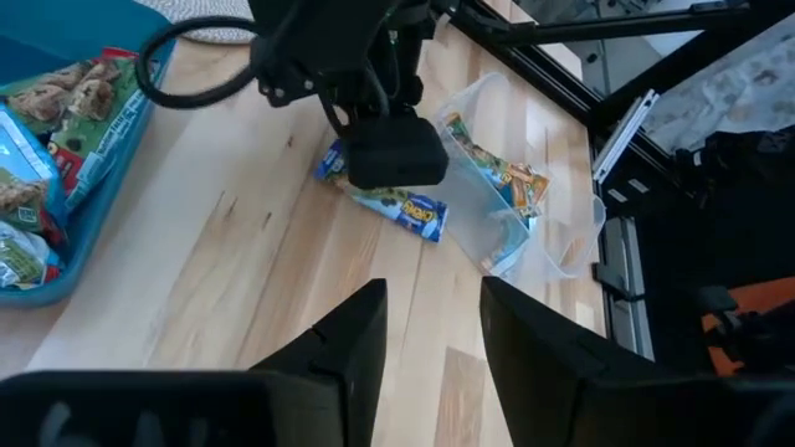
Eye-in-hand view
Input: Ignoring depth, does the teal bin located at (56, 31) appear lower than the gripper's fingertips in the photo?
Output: no
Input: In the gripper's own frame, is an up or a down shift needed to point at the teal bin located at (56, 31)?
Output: up
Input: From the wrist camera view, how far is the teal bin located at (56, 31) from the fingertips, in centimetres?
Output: approx 31.0 cm
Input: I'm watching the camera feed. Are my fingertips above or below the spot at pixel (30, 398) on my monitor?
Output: above
